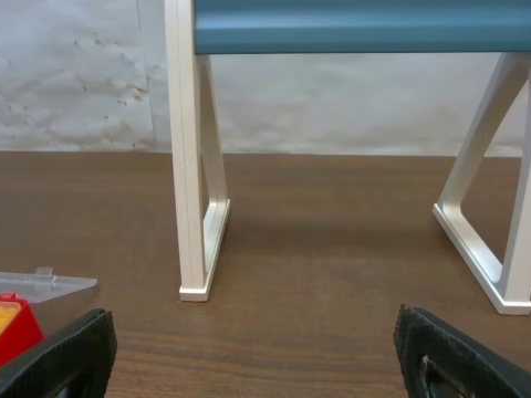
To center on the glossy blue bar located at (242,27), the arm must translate left.
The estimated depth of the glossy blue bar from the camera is 11 inches.
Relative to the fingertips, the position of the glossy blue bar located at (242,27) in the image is higher.
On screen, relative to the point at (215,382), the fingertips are higher.
